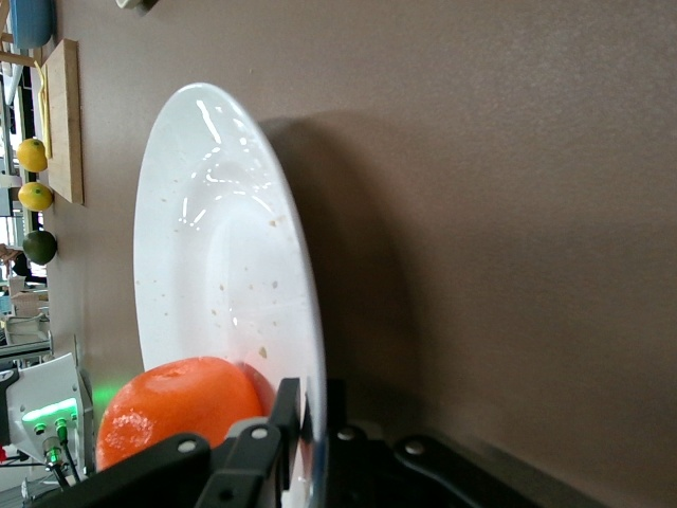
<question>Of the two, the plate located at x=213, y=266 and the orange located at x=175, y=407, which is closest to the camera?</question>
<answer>The orange</answer>
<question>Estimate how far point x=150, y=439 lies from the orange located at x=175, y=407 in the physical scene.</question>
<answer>About 1.4 cm</answer>
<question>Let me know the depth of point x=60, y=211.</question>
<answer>About 90.5 cm</answer>
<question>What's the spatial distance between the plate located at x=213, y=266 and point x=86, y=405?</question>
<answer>About 67.1 cm</answer>
